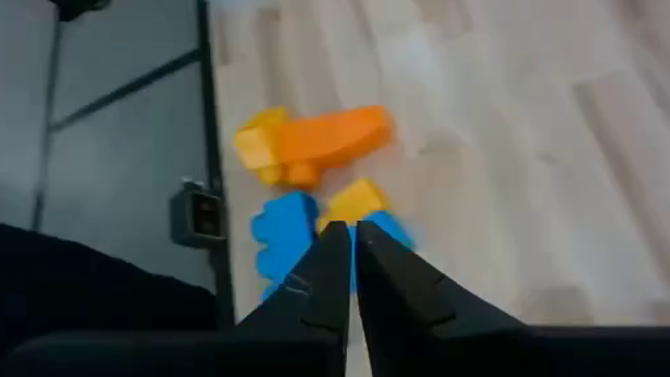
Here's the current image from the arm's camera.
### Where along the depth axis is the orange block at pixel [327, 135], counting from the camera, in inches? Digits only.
14

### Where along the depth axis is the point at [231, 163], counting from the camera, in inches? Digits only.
17

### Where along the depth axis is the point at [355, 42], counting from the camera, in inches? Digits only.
16

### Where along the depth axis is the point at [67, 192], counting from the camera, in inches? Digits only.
79

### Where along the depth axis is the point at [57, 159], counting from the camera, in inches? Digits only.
84

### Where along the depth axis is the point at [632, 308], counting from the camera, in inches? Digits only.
11

